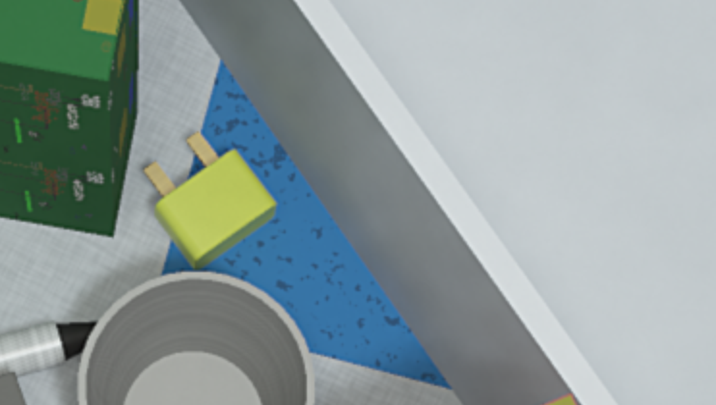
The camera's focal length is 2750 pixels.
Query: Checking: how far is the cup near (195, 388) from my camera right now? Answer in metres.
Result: about 1.128 m
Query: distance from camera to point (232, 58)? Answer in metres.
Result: about 1.148 m
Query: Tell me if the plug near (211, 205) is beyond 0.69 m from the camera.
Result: yes
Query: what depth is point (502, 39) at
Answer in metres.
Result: about 1.179 m
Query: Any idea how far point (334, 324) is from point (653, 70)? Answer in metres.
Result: about 0.176 m
